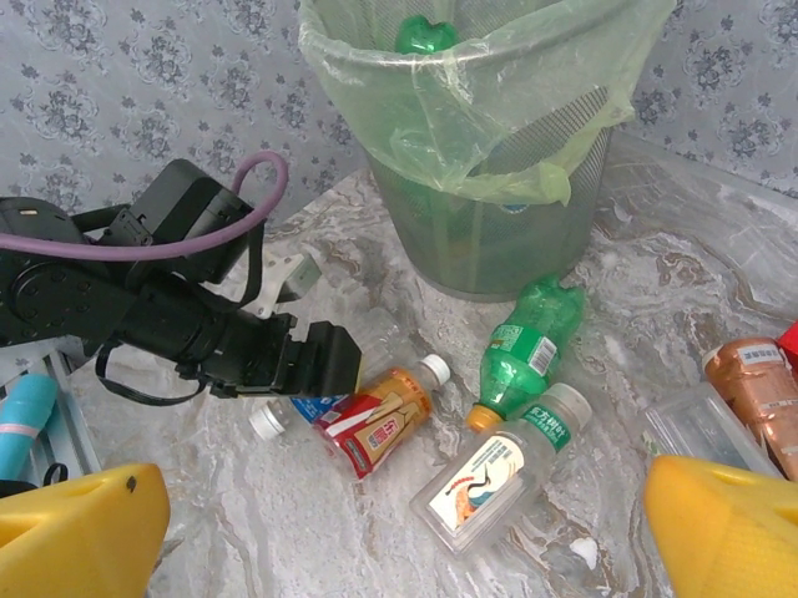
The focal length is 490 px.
Measured against the green bottle located at (521, 355), does the copper-brown bottle located at (749, 373) sit left or right in the frame? right
Would the fingertips go beyond being level with the copper-brown bottle located at (749, 373) if the gripper moved 120 mm the way it points? No.
With a forward move of 660 mm, do the fingertips end up short of where they'd be level with the green bottle located at (521, 355)? No.
